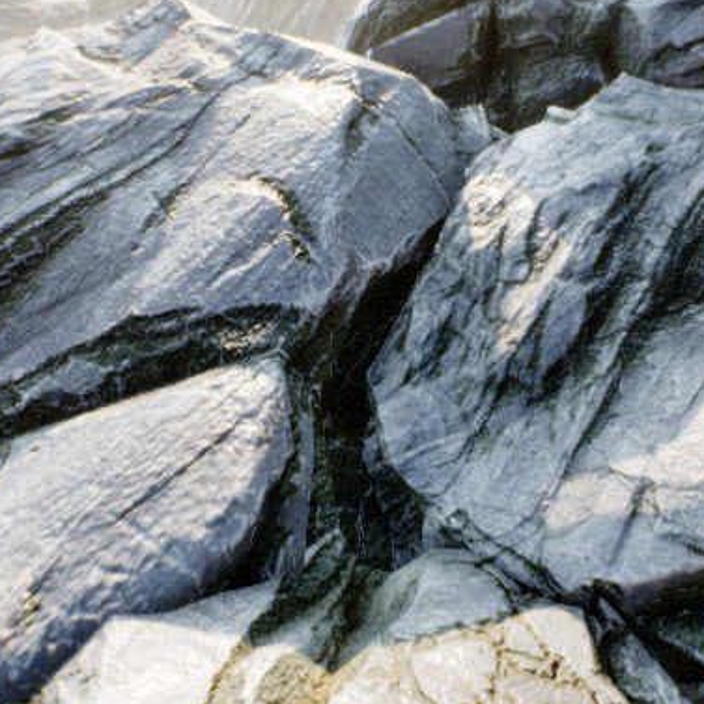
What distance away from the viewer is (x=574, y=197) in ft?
22.0

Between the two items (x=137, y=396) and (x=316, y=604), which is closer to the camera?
(x=316, y=604)

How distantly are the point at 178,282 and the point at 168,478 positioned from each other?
2730mm

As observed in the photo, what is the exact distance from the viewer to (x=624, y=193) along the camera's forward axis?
646cm

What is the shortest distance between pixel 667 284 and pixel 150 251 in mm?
6130

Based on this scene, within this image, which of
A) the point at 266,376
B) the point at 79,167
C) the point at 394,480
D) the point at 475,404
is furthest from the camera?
the point at 79,167

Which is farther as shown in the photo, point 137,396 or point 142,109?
point 142,109

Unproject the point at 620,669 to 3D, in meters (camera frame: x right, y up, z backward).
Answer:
(2.01, -2.33, -4.57)

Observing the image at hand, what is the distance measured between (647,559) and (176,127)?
27.6ft

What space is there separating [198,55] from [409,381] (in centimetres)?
721

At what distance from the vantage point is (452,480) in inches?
242

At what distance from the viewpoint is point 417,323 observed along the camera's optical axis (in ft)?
23.8

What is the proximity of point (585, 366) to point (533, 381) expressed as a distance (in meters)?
0.54

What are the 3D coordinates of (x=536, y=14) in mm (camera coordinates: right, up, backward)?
(3522, 6435, -10487)

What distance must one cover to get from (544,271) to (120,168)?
628cm

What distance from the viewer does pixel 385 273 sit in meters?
7.06

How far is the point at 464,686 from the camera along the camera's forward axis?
13.4ft

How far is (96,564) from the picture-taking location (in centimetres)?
469

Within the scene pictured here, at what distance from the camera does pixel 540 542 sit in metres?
5.20

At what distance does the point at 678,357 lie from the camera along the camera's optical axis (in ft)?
17.8

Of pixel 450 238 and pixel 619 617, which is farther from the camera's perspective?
pixel 450 238

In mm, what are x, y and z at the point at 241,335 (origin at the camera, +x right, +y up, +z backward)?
(-1109, 203, -6278)

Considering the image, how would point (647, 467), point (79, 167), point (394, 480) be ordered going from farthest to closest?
1. point (79, 167)
2. point (394, 480)
3. point (647, 467)
